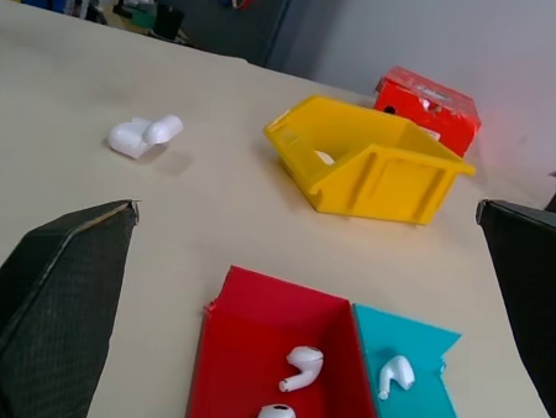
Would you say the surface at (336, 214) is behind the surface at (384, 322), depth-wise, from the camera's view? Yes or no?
Yes
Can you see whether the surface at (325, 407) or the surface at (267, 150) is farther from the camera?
surface at (267, 150)
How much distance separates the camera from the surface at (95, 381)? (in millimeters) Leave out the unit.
82
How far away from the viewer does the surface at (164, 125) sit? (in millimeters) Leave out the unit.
410
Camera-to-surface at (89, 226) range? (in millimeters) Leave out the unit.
77
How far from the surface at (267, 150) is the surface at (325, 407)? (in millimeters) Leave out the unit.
337
